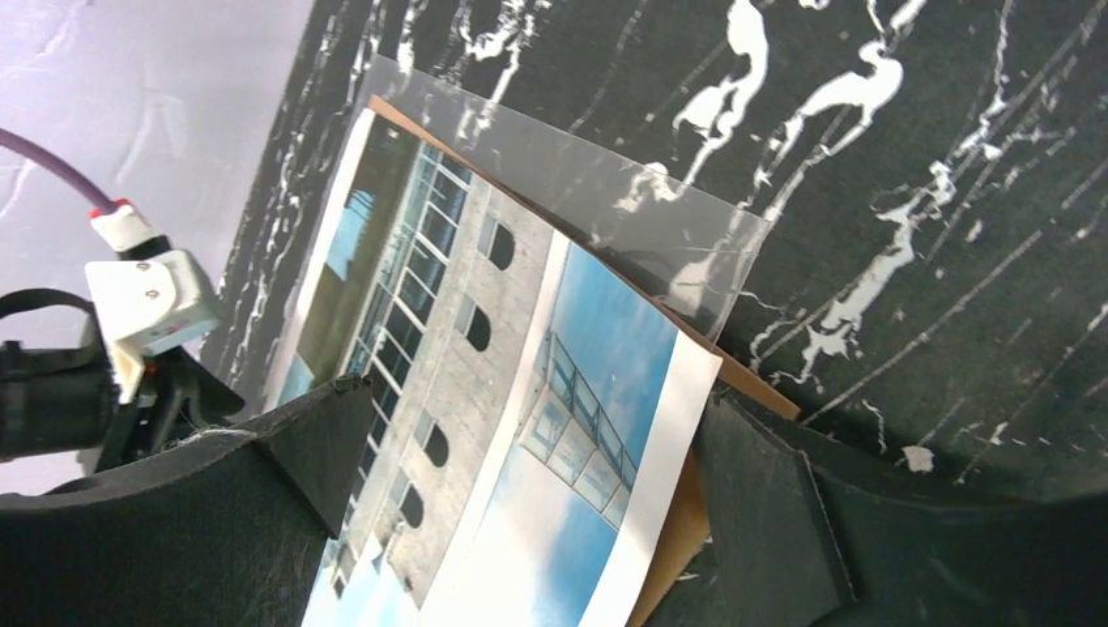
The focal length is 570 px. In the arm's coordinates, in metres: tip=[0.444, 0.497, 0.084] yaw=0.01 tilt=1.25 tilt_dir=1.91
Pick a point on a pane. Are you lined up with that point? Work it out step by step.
Pane: pixel (425, 264)
Going straight down, the gripper lands at: (627, 398)
Offset right in the image ~ -0.122 m
Offset up in the image ~ 0.076 m
Image right, in the arm's axes = (cos(yaw), sin(yaw)) = (cos(0.01), sin(0.01)) = (1.000, 0.010)
Image up, in the arm's axes = (-sin(yaw), cos(yaw)) = (-0.010, 1.000)
Move = offset right * image right + offset up * image up = -0.122 * (1.000, 0.010) + 0.076 * (-0.010, 1.000) = (-0.123, 0.075) m
Goal = tip + move = (0.444, 0.497) + (-0.123, 0.075) = (0.321, 0.572) m
Length of the move = sqrt((-0.123)**2 + 0.075**2) = 0.144 m
Lined up (within 0.02 m)? 0.144 >= 0.02, so no
